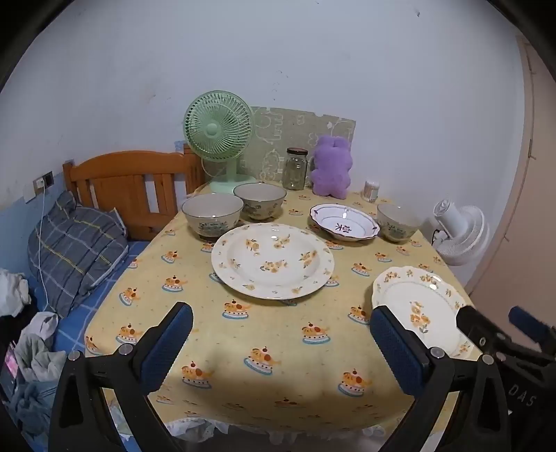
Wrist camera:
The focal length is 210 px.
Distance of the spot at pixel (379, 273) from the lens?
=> Roughly 38.6cm.
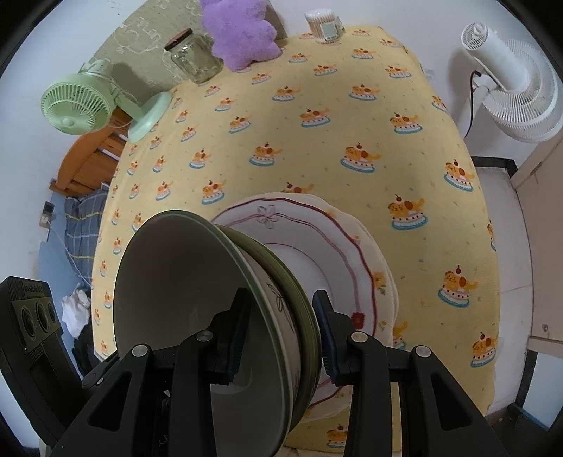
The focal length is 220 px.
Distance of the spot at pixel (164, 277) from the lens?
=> Roughly 12.6cm.
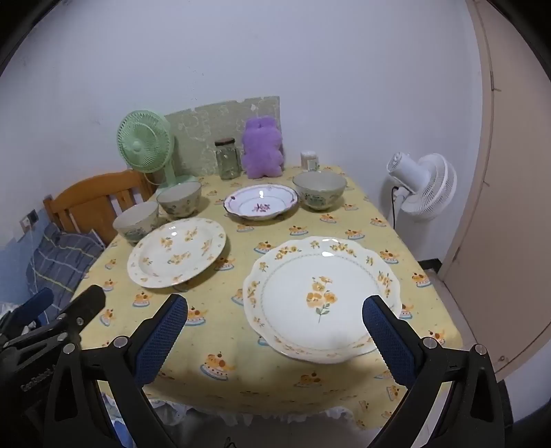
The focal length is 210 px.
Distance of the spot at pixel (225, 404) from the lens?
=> Roughly 17.5cm.
